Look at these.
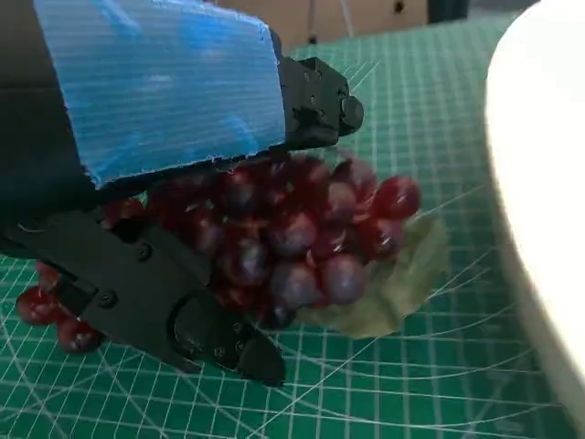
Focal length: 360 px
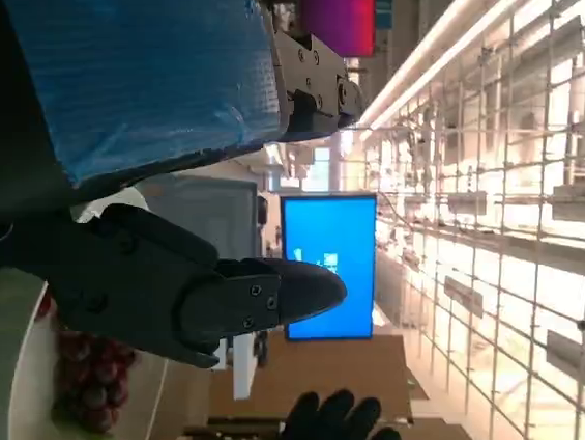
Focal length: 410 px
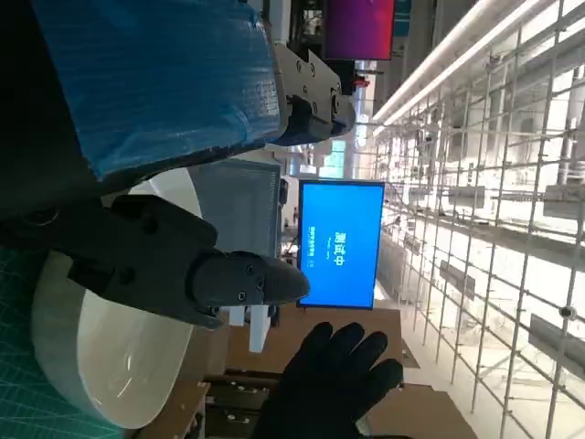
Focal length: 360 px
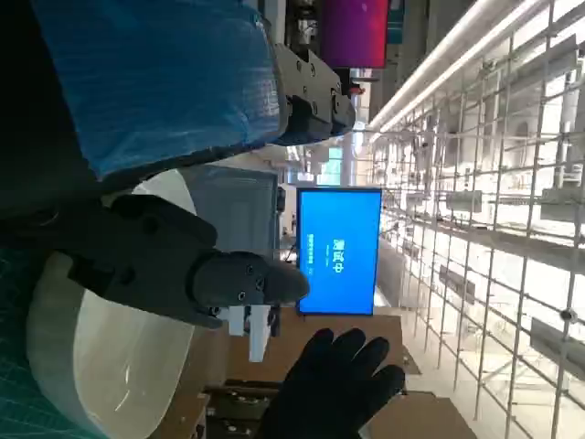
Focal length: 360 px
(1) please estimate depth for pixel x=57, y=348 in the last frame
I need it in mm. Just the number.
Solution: 207
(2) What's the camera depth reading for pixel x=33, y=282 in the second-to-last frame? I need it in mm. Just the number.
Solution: 231
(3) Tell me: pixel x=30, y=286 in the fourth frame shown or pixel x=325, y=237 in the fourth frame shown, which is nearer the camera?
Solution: pixel x=30, y=286 in the fourth frame shown
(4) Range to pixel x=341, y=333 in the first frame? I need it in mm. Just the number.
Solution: 137
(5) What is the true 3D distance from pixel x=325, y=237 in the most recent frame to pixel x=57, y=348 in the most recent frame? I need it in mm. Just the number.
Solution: 1040
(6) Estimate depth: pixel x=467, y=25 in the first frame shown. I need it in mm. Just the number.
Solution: 274
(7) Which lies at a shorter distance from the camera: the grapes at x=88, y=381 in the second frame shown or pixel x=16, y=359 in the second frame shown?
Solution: pixel x=16, y=359 in the second frame shown
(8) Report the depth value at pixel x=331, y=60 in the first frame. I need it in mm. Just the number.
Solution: 282
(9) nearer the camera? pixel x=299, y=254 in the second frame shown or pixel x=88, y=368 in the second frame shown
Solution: pixel x=88, y=368 in the second frame shown
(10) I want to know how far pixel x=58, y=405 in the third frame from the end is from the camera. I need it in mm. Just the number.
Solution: 309
